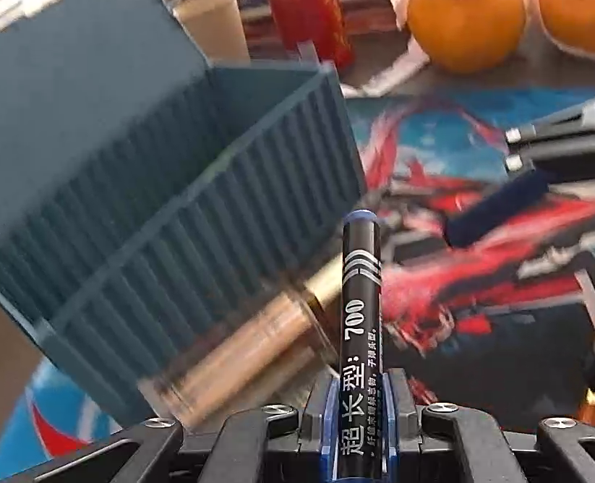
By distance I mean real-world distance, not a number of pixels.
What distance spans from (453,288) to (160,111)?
215 mm

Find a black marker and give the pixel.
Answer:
[360,319]

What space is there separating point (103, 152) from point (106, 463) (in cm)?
26.8

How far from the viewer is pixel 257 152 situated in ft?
0.899

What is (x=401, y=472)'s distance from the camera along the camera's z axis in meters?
0.098

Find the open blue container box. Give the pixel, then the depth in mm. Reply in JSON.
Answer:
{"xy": [192, 189], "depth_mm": 253}

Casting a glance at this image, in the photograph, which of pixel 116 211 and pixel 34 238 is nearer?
pixel 34 238

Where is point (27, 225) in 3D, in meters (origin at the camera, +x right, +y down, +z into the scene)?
(-0.159, -0.010, 0.292)

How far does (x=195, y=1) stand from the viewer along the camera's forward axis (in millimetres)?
564

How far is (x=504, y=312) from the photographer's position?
0.256 m

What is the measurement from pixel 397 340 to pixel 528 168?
106mm

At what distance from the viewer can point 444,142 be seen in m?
0.376

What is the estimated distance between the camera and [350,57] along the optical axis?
0.514m

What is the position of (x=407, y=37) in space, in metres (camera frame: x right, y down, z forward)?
(0.111, -0.217, 0.539)

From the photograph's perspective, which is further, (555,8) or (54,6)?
(555,8)

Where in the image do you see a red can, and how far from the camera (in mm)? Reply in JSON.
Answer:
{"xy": [309, 9], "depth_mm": 461}

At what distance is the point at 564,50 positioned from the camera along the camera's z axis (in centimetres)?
40.1

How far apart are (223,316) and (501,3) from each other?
318 mm

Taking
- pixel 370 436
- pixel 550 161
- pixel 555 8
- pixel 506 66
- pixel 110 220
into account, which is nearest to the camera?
pixel 370 436

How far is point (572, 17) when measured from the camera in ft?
1.232
